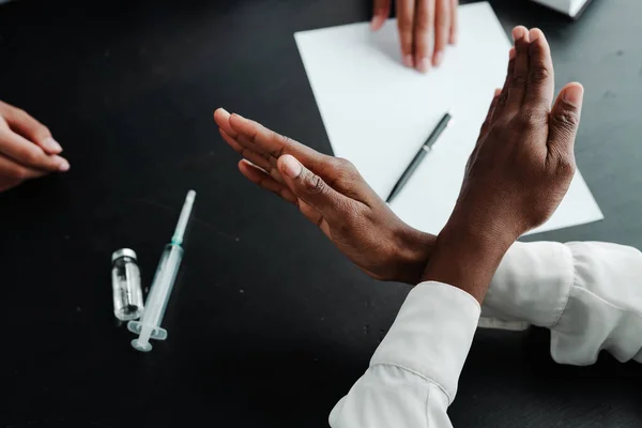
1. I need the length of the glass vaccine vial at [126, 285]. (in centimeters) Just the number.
5.8
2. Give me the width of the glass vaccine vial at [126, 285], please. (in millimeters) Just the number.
23
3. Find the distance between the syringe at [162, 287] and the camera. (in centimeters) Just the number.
84.1
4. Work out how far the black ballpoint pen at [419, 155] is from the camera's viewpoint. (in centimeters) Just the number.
89.9
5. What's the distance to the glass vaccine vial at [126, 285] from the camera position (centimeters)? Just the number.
84.2
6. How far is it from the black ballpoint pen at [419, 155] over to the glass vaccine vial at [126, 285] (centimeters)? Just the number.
27.0
